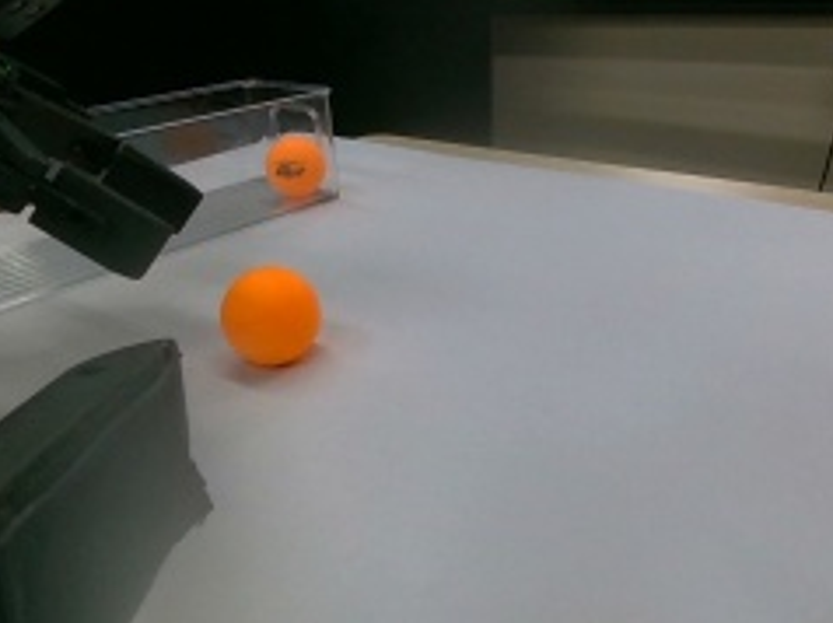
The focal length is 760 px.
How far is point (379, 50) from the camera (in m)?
1.01
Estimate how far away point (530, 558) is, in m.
0.20
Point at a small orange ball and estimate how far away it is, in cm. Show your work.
Position in the image: (295, 155)
Endpoints: (297, 134), (297, 197)
Apparent span = 197 - 134 = 63 px
Actual span ≈ 4.0 cm
Depth = focal length * actual span / apparent span = 760 * 4.0 / 63 = 48.3 cm
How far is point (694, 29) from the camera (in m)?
1.58
